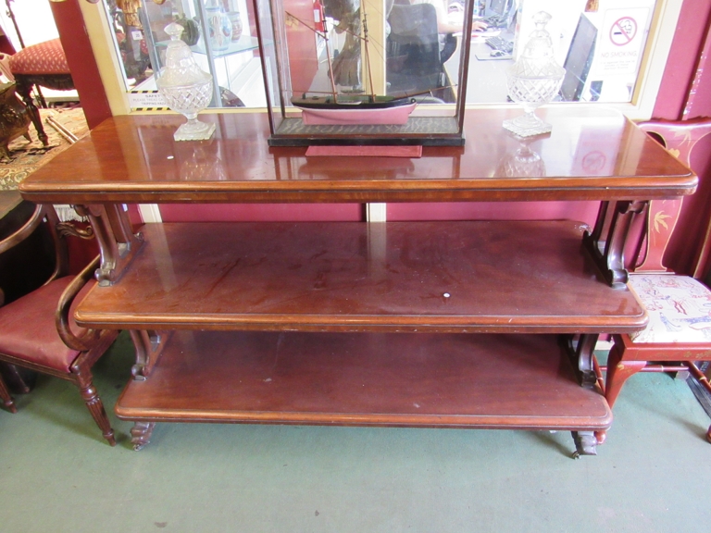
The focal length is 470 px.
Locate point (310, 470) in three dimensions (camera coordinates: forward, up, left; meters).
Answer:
(1.69, -0.73, 0.16)

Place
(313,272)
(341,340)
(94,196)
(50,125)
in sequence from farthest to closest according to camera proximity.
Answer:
(50,125), (341,340), (313,272), (94,196)

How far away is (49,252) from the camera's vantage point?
2.17 m

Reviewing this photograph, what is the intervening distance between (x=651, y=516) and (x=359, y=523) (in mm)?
937

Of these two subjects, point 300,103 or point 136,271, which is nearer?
point 300,103

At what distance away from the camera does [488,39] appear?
4.86 ft

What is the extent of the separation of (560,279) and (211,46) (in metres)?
1.34

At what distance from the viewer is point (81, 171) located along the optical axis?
123 centimetres

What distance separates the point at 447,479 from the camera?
1642 mm

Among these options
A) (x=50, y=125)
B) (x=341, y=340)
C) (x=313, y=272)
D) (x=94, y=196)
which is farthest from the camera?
(x=50, y=125)

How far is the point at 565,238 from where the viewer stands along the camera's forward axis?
1.59 m

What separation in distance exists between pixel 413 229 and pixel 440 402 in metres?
0.60

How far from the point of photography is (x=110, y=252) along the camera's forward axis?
4.78ft

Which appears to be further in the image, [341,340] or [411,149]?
[341,340]

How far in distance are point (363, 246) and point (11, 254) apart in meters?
1.57

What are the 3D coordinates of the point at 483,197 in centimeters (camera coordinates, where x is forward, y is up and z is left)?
(112, 17, -31)

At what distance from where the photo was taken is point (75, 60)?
1588 mm

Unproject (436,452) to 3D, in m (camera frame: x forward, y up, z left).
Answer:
(1.73, -0.68, -0.30)

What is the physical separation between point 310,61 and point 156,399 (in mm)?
1220

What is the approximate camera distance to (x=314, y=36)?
1294 millimetres

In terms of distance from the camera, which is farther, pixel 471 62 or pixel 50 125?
pixel 50 125

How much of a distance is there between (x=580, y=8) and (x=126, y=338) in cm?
232

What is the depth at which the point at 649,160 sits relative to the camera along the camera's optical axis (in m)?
1.17
